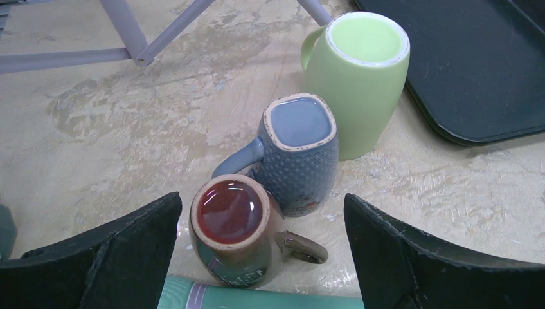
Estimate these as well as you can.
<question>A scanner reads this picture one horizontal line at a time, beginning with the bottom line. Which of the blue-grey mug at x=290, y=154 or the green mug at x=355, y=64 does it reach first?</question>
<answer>The blue-grey mug.</answer>
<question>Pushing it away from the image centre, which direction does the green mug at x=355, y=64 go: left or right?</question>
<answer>Right.</answer>
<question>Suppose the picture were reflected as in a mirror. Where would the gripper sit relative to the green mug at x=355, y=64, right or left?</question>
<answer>Right.</answer>
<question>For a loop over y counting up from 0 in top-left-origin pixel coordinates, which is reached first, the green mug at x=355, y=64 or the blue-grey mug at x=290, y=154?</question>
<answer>The green mug.</answer>
